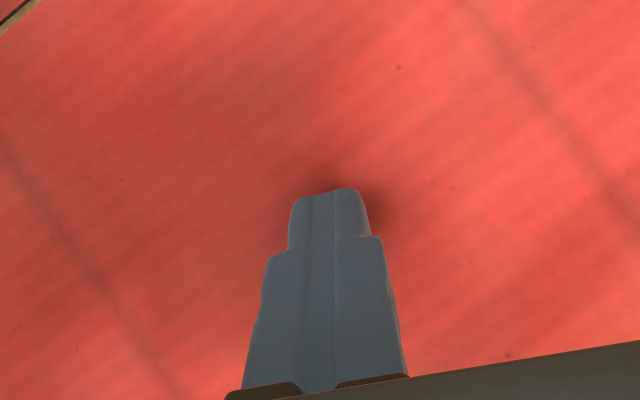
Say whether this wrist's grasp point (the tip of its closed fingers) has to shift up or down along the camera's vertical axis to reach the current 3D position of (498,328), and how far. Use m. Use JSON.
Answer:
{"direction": "down", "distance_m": 0.032}

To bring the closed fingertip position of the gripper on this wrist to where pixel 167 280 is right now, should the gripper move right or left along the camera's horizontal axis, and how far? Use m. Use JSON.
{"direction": "left", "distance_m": 0.052}

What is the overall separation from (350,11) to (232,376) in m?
0.117

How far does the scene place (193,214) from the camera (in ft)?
0.529

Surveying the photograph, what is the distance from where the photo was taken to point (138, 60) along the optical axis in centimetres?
16.1

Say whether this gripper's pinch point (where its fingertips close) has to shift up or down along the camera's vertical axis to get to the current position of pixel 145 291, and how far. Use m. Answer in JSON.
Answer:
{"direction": "down", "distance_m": 0.023}

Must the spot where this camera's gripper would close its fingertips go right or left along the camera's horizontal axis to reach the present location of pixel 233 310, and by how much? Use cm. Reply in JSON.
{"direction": "left", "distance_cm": 3.1}

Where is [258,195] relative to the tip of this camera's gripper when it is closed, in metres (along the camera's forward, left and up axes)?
(0.006, 0.023, 0.008)

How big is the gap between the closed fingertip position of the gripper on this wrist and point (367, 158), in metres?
0.022

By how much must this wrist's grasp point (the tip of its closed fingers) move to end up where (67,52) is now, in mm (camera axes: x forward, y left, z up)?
(11, 84, 53)

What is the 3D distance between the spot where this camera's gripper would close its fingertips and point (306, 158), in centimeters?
2.1

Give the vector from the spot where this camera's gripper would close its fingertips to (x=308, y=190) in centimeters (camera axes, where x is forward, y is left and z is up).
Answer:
(0.5, 0.7, 0.9)

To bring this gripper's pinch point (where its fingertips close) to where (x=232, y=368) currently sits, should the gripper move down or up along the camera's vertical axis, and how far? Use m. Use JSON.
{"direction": "down", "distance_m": 0.046}

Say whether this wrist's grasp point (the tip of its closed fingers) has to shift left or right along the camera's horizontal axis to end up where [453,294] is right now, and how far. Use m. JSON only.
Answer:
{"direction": "right", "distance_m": 0.036}

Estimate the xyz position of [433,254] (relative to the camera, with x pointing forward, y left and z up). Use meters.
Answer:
(0.154, -0.034, -0.016)

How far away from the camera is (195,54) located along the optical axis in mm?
159

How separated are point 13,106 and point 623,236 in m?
0.191

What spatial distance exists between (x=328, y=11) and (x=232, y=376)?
0.380 feet

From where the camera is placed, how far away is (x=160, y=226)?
162mm

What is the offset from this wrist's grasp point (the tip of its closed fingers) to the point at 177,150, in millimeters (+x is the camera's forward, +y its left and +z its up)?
(8, 48, 22)
